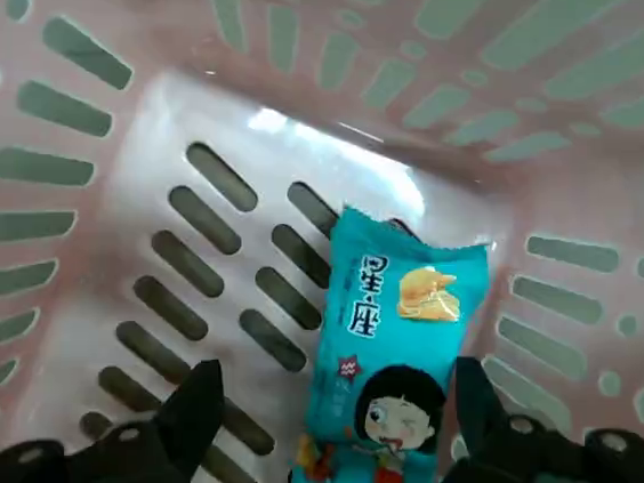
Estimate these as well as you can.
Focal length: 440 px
How far across, left or right, is the teal packet seen at (394, 363) from the jaws?
Answer: Right 1.8cm
Distance of the teal packet seen at (394, 363) from the lens?
A. 15.6cm B. 10.6cm
Answer: A.
